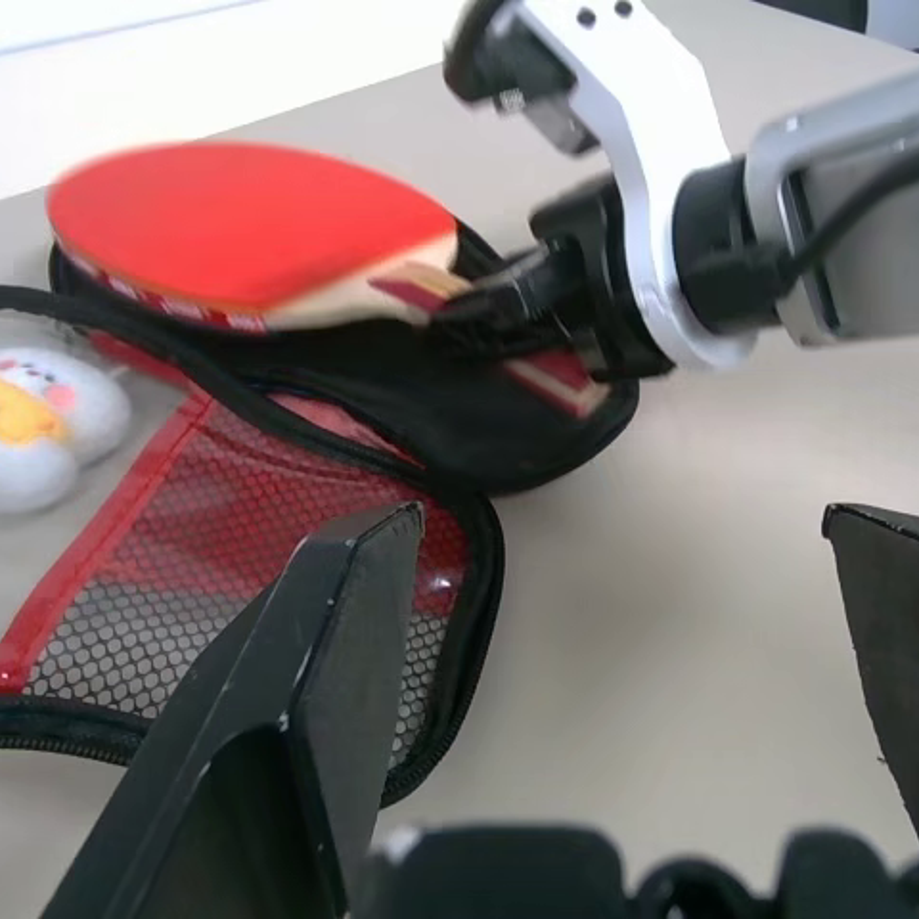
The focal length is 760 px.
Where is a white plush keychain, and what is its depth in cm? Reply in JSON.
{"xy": [39, 412], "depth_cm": 24.4}
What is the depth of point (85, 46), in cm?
50.0
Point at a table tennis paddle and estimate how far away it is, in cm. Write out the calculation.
Pixel: (349, 257)
Edges: (56, 238), (456, 238)
Size in pixels = 456 - 56 = 400 px
Real size: about 15.8 cm
Depth = focal length * real size / size in pixels = 760 * 15.8 / 400 = 30.0 cm
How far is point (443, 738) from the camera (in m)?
0.208
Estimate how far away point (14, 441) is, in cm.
23.6
